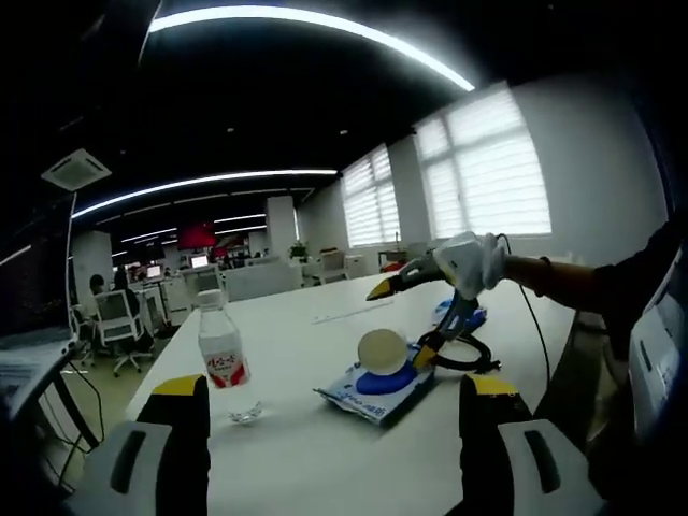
### How far is the surface at column 375, row 170 away from the surface at column 404, row 175? In m, please. No need to be exact. Format: JSON
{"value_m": 0.9}

### Tell me how far into the scene the surface at column 404, row 175 sits, measured from the camera. In m, please. No need to be exact. Format: JSON
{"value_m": 3.2}

### Tell me how far into the scene the surface at column 463, row 151 sits, measured from the camera. In m, please. No need to be exact. Format: JSON
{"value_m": 2.2}

### Given the surface at column 375, row 170 and the surface at column 400, row 161, return the one farther from the camera. Format: JSON
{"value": "surface at column 375, row 170"}

### The surface at column 328, row 282 is how far from the camera? In m, please. No need to be exact. Format: JSON
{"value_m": 3.6}

### Estimate the distance between the camera and the surface at column 424, row 196. In m, please. No need to be exact. Format: JSON
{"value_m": 2.9}

### Determine the distance from the surface at column 430, row 403 to the surface at column 424, row 196. In m, please. No need to be exact. Format: JSON
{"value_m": 3.2}

### What distance is there between the surface at column 400, row 161 and the surface at column 328, row 282? In m, please. No need to be exact. Format: JSON
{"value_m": 2.2}

